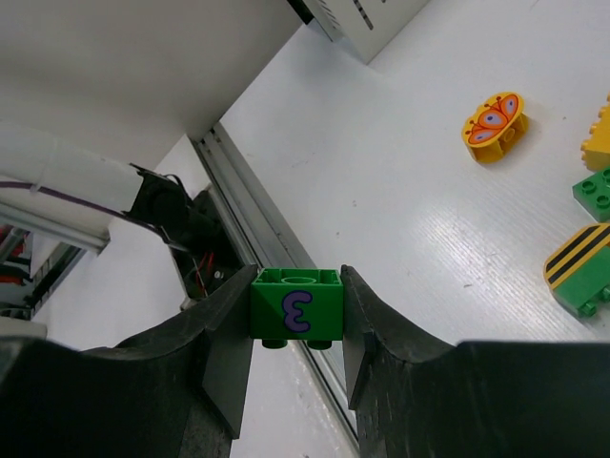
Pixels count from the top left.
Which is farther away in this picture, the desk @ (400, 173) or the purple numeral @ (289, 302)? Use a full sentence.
Depth comparison of the desk @ (400, 173) and the purple numeral @ (289, 302): the farther is the desk.

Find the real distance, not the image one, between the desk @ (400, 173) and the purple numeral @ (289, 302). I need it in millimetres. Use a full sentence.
Measured in 3D, the distance from the desk @ (400, 173) to the purple numeral @ (289, 302) is 330mm.

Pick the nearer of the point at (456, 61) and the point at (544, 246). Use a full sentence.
Depth-wise, of the point at (456, 61) and the point at (544, 246), the nearer is the point at (544, 246).

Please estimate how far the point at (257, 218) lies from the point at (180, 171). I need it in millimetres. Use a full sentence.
In the real scene, the point at (257, 218) and the point at (180, 171) are separated by 261mm, point to point.

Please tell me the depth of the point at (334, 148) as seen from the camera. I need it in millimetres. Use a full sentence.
From where the picture was taken, the point at (334, 148) is about 503mm away.

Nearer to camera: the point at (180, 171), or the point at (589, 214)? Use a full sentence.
Checking the point at (180, 171) against the point at (589, 214), the one with less depth is the point at (589, 214).

